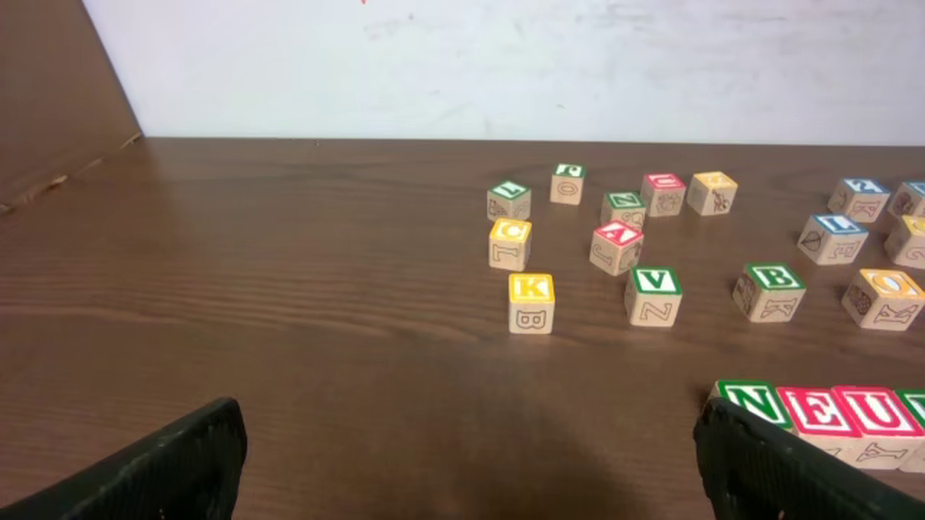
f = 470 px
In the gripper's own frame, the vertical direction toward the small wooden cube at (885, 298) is down.
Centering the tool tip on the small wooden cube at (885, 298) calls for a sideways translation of 27.6 cm to the right.
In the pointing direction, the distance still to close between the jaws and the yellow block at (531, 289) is 20.9 cm.
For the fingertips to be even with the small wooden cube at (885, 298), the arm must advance 19.3 cm.
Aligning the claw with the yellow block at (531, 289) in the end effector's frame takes 4.4 cm to the right and 8.7 cm down.
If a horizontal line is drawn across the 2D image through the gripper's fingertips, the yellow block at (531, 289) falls above it.
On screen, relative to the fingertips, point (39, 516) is lower.
